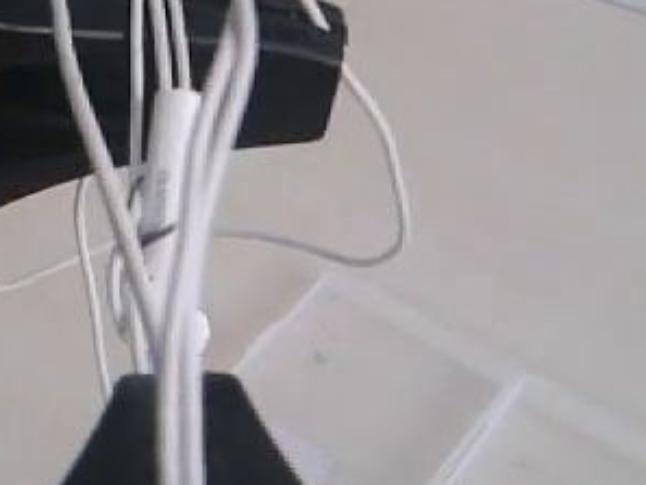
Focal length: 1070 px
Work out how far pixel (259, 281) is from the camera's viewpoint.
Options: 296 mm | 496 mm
496 mm

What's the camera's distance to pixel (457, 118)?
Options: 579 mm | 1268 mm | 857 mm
579 mm

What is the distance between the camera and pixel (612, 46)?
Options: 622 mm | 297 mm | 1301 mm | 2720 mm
622 mm

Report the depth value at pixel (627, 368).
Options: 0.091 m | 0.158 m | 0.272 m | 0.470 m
0.470 m

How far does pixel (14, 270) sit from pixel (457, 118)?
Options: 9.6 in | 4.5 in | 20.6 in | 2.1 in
9.6 in

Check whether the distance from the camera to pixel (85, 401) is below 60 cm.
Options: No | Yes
Yes

